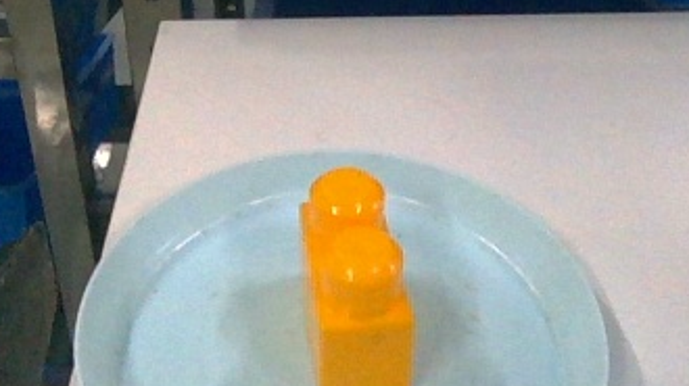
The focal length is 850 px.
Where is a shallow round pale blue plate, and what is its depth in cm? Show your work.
Pixel: (193, 364)
Endpoints: (78, 356), (606, 356)
Size in the image = 606 - 78 = 528 px
Actual size ≈ 17.4 cm
Distance = focal length · actual size / size in the image = 850 · 17.4 / 528 = 28.0 cm
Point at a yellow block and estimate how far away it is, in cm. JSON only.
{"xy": [360, 311], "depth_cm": 25.8}
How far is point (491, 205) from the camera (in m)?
0.347
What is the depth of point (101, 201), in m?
0.755
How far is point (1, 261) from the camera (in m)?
0.091
